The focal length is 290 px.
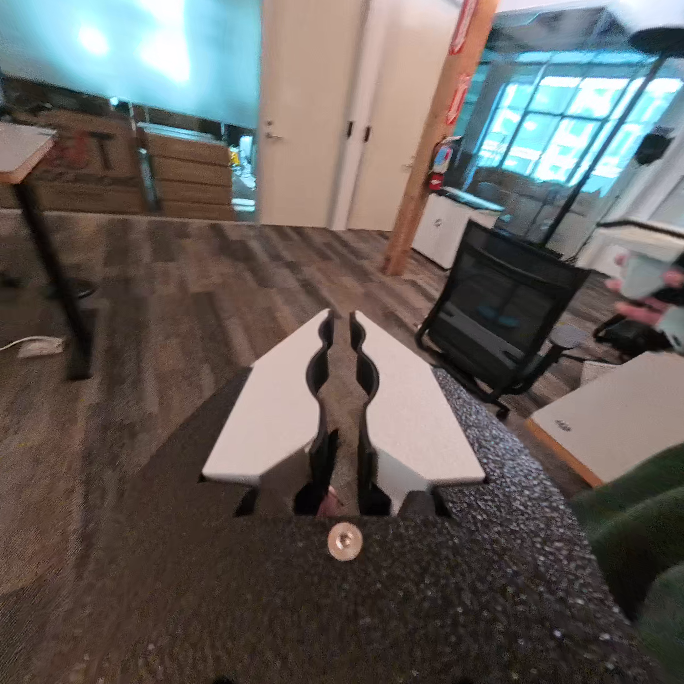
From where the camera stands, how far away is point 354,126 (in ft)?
10.454

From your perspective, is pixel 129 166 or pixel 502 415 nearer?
pixel 502 415

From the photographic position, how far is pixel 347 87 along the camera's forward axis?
9.851 ft

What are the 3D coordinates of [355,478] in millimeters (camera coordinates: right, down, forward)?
(59, 582, 1226)

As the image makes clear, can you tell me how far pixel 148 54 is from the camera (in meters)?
2.255

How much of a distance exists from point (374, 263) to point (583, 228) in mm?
3784

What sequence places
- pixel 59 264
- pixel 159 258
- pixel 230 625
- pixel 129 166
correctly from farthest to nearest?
pixel 129 166 > pixel 159 258 > pixel 59 264 > pixel 230 625

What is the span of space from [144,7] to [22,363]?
8.783 feet

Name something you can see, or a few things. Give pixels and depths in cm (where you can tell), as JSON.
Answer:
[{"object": "green sleeve", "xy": [636, 518], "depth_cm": 20.1}, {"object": "wooden post", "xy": [425, 166], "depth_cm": 242.7}, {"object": "black mesh office chair", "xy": [507, 307]}]

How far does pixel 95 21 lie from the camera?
2.049 meters

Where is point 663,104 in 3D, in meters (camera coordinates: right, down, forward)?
(4.158, -3.072, 3.707)

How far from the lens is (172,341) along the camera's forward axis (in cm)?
163.5

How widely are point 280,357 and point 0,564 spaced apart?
1334 mm

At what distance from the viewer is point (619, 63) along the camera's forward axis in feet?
10.596

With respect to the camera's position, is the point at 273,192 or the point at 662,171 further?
the point at 662,171

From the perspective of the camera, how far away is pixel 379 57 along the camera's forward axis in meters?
2.902

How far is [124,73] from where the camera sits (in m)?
2.261

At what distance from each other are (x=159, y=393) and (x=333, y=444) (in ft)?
2.795
